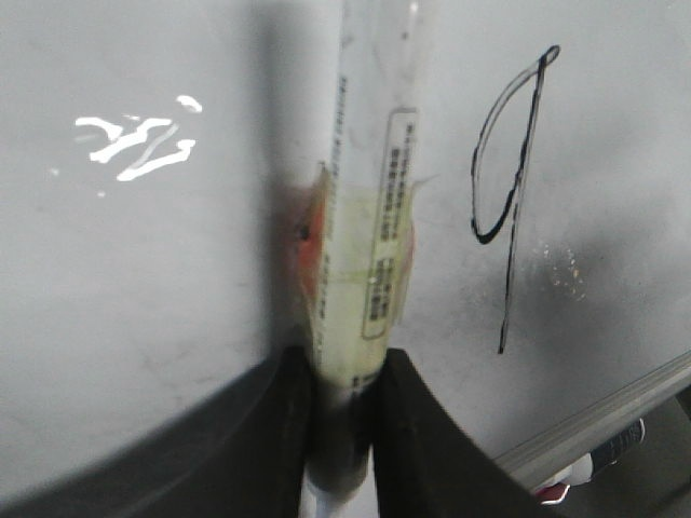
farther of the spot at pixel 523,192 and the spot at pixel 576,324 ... The spot at pixel 576,324
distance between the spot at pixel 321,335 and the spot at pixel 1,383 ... 2 in
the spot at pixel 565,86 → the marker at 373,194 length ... 4 in
